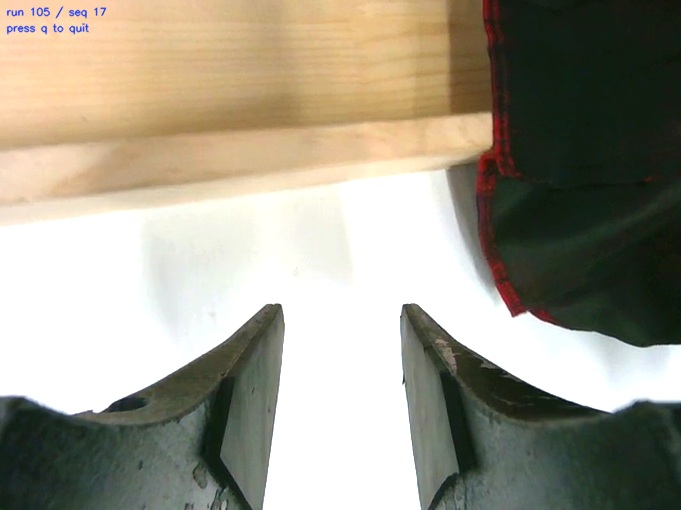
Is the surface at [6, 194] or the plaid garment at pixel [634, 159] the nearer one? the surface at [6, 194]
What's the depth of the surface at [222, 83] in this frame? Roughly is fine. 8 in
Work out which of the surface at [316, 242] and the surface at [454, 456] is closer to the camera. the surface at [454, 456]
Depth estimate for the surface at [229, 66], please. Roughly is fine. 8 in
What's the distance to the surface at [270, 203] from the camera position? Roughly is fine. 9 in
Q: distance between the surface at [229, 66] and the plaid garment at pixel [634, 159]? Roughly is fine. 7 in
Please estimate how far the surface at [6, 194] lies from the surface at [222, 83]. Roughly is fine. 4 in
